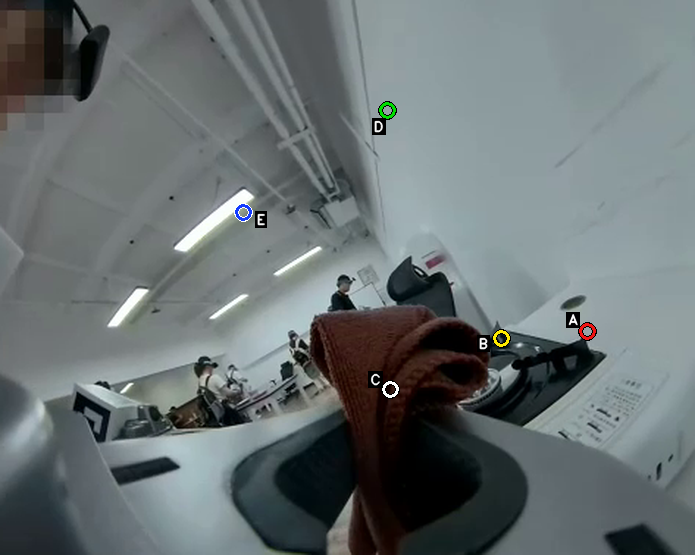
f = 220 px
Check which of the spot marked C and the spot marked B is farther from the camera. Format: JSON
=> {"value": "spot marked B"}
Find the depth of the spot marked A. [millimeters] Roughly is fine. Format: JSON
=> {"value_mm": 256}
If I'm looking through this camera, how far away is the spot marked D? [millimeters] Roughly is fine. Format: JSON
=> {"value_mm": 1097}
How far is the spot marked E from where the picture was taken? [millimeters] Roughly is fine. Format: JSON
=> {"value_mm": 3603}
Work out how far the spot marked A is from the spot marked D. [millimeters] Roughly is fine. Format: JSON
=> {"value_mm": 1364}
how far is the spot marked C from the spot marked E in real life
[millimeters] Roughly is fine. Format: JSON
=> {"value_mm": 4109}
